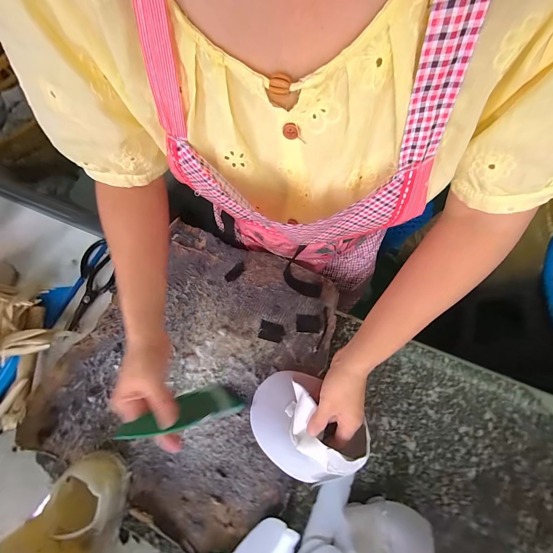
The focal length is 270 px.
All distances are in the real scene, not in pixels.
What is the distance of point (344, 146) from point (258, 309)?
321 mm

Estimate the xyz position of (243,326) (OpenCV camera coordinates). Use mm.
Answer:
(-55, 82, 451)

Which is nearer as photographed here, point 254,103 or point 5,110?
point 254,103

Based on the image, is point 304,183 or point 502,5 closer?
point 502,5

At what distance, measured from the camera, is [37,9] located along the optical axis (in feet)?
0.520

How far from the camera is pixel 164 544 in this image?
358 mm

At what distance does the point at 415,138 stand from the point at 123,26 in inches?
7.23

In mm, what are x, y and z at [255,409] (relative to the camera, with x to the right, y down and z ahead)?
(-28, 179, 370)

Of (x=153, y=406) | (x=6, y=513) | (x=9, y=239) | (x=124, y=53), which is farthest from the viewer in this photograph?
(x=9, y=239)

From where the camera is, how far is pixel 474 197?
23.6 centimetres

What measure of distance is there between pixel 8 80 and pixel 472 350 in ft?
7.517

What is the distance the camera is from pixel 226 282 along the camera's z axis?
1.568 feet

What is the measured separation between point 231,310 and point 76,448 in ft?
0.944

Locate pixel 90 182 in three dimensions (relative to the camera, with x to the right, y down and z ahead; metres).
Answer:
(-0.626, -0.317, 0.923)

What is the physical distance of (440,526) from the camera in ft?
1.200

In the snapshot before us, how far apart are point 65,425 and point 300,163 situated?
472mm

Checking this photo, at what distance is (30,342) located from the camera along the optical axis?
42.5cm

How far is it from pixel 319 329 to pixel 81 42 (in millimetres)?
408

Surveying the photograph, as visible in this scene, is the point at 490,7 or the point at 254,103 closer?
the point at 490,7

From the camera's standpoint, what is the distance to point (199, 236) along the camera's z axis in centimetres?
50.4

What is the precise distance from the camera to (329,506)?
1.210 ft

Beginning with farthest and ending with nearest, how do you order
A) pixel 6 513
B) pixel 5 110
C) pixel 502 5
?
1. pixel 5 110
2. pixel 6 513
3. pixel 502 5

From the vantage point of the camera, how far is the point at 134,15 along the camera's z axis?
0.151m
